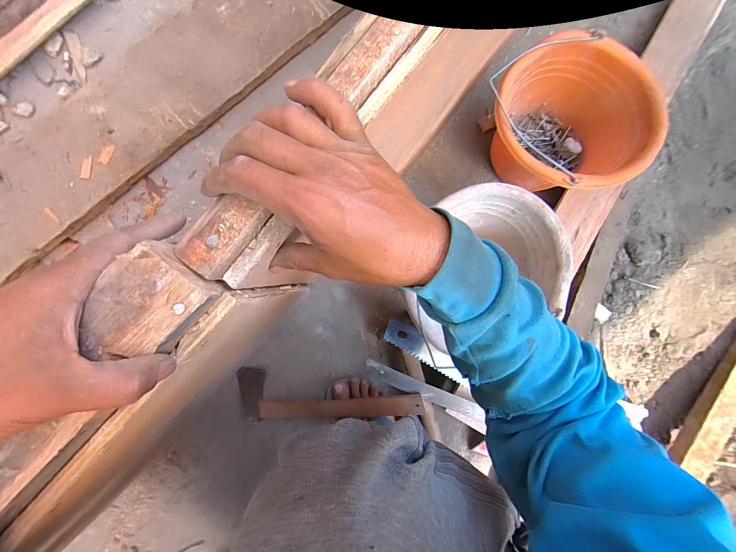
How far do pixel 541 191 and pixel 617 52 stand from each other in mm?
231

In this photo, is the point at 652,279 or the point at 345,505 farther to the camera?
the point at 652,279

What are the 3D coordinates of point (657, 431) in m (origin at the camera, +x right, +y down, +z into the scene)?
(0.575, 0.308, 0.639)

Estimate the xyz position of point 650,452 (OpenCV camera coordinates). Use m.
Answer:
(0.197, 0.123, 0.225)

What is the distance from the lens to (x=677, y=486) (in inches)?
7.88

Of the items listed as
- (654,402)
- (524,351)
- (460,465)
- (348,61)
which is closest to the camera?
(348,61)

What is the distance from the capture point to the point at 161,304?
7.20 inches

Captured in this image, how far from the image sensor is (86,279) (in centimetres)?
17.4

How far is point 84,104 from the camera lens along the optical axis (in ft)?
1.852

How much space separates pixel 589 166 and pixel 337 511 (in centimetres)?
67.9

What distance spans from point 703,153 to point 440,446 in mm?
834

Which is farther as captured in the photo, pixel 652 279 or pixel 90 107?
pixel 652 279

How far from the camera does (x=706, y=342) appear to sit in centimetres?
62.5

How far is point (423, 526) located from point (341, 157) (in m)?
0.229

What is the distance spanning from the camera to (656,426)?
0.645 metres

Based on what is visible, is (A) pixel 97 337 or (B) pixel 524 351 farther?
(B) pixel 524 351

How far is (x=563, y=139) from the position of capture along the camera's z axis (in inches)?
24.79

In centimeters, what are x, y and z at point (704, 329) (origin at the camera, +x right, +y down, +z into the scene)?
(65.8, 10.5, 63.0)

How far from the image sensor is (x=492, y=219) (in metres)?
0.566

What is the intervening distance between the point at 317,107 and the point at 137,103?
1.920 ft

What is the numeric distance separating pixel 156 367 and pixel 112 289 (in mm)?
50

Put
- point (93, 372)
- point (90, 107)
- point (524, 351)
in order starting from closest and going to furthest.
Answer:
point (93, 372) < point (524, 351) < point (90, 107)

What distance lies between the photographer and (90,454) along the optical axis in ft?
0.680
